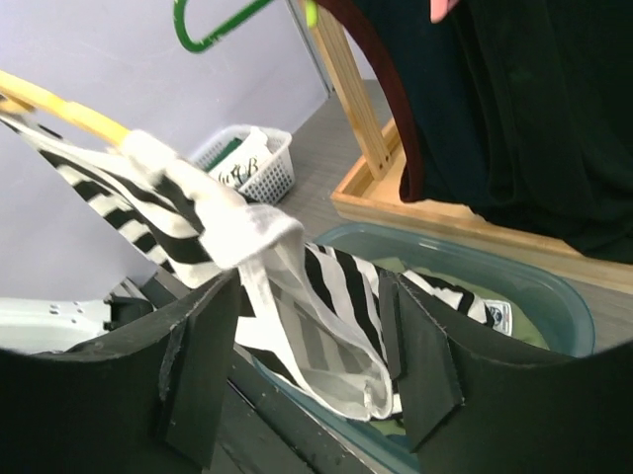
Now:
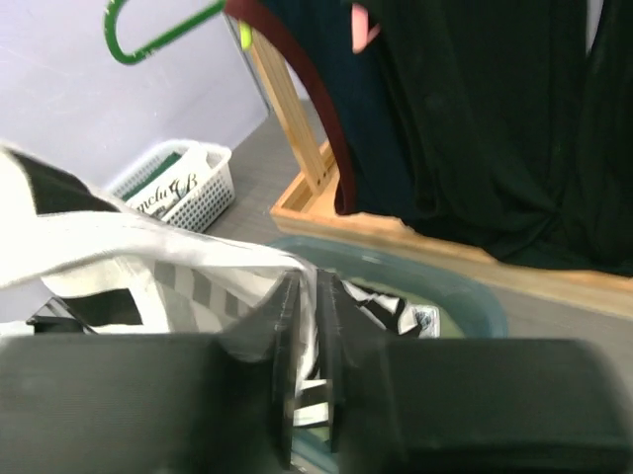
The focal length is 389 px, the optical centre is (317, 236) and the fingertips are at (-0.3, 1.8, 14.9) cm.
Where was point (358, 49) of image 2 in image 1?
[437, 18]
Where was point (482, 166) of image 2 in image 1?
[572, 148]
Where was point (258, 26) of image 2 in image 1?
[324, 4]
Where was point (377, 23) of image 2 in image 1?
out of view
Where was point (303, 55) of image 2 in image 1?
[371, 32]
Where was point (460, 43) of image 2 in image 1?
[555, 4]
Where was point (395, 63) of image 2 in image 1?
[476, 32]
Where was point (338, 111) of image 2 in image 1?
[407, 90]
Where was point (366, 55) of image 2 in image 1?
[444, 24]
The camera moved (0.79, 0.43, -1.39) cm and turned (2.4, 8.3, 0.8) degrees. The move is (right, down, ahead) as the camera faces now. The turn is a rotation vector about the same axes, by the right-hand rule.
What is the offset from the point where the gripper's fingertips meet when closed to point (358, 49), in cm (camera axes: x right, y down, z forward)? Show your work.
Same point in image 1: (437, 18)
Lens distortion: small, but there's too little parallax to triangulate reliably
Depth by eye: about 25.3 cm
Right of the camera = (x - centre x) * depth / focal length = (358 - 317) * 25.3 / 389 = 2.7 cm
Down from the camera = (y - centre y) * depth / focal length = (49 - 236) * 25.3 / 389 = -12.2 cm
From the fingertips = (right, down, depth) - fingertips = (2.7, -12.2, 25.3) - (-0.3, 1.8, 14.9) = (3.0, -14.0, 10.4) cm
Would closing now pinch that exact spot? no
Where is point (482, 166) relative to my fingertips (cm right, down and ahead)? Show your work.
Same point in image 1: (572, 148)
Lens distortion: small, but there's too little parallax to triangulate reliably
Depth by eye: about 34.6 cm
Right of the camera = (x - centre x) * depth / focal length = (482 - 317) * 34.6 / 389 = 14.7 cm
Down from the camera = (y - centre y) * depth / focal length = (166 - 236) * 34.6 / 389 = -6.2 cm
From the fingertips = (right, down, depth) - fingertips = (14.7, -6.2, 34.6) - (-0.3, 1.8, 14.9) = (15.0, -8.0, 19.7) cm
Would closing now pinch that exact spot? no
